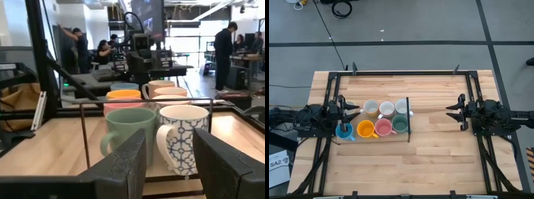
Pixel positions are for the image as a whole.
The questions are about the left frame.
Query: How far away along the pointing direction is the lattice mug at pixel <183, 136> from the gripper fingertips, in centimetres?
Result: 17.1 centimetres
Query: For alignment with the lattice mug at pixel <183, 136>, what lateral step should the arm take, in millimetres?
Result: right 37 millimetres
